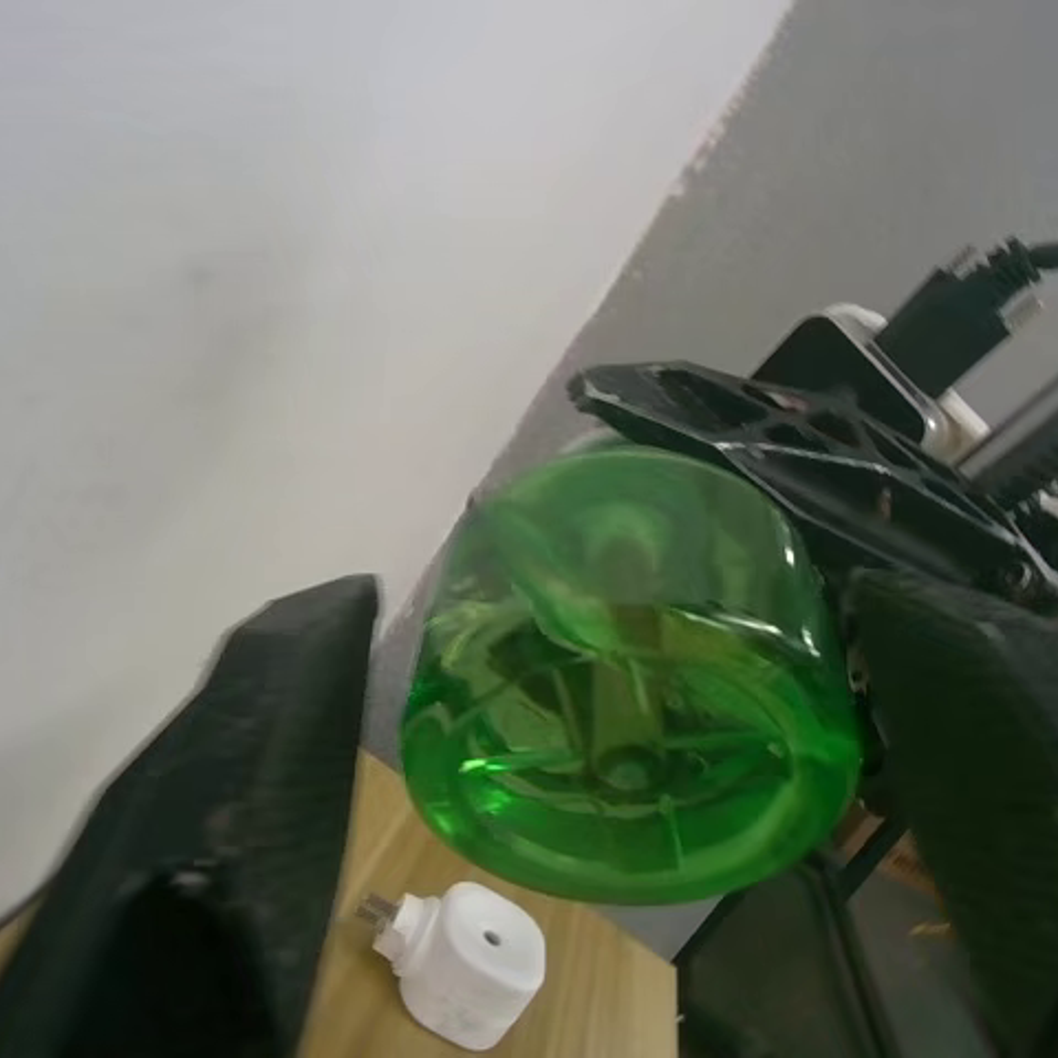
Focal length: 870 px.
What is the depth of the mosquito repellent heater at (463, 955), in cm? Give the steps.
Real size ≈ 6.6 cm
Endpoints: (399, 989), (530, 921)
Size in pixels = √((530 - 399)² + (989 - 921)²) = 148 px
Depth = focal length × real size / size in pixels = 870 × 6.6 / 148 = 38.8 cm
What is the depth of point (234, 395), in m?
0.246
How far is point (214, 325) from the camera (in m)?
0.218
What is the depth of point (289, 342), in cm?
25.8
